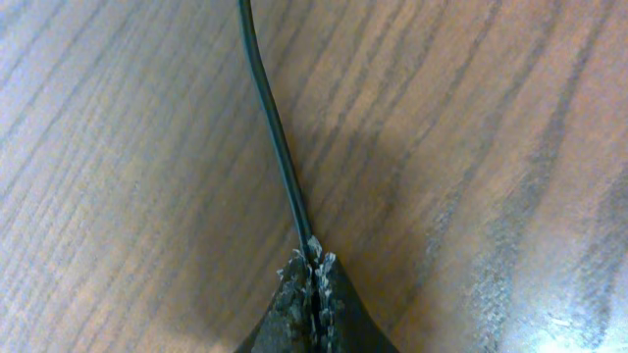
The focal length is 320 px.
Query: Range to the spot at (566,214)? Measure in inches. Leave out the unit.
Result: 3.3
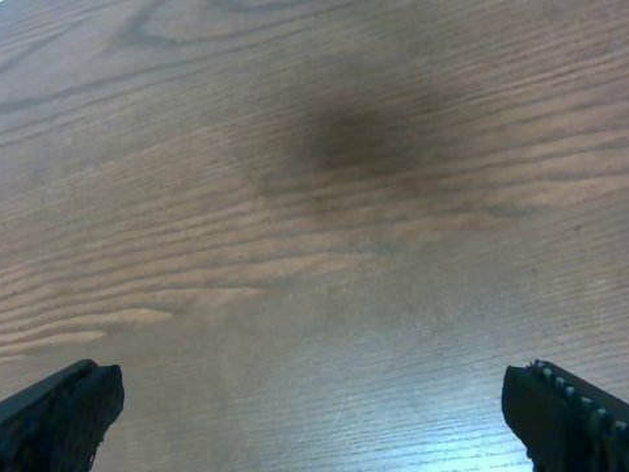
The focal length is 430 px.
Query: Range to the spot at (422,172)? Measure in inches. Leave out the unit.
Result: 11.7
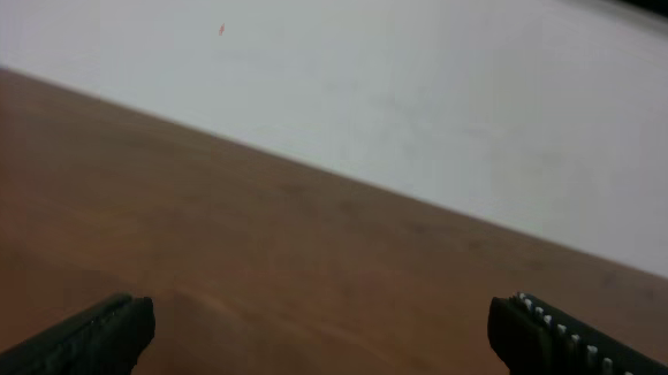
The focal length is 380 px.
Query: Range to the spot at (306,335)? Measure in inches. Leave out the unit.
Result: 13.1
